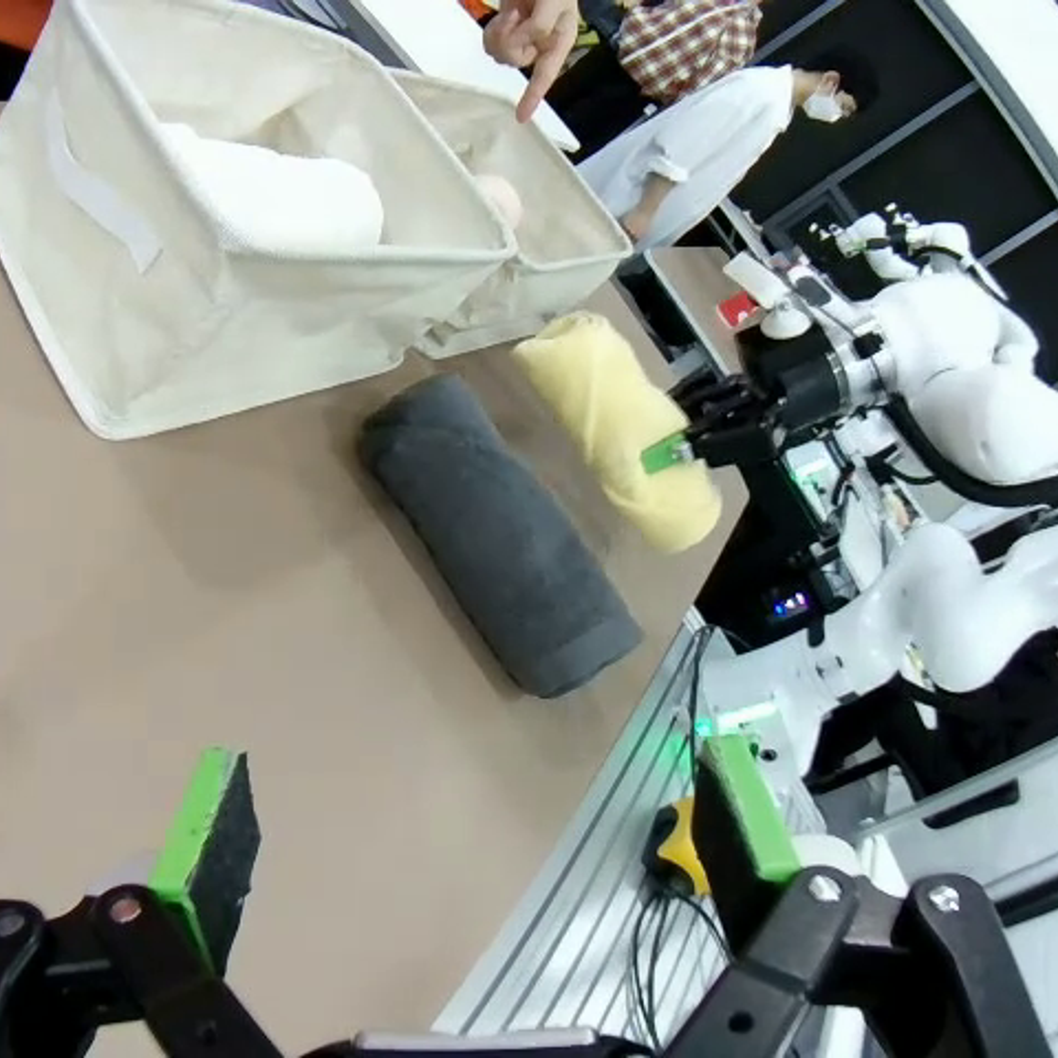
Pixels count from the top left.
object length the dark grey towel at column 512, row 556 (centimetres) = 20.4
width of the dark grey towel at column 512, row 556 in scene (centimetres) = 8.3
the yellow roll range from camera (centimetres) = 60.6
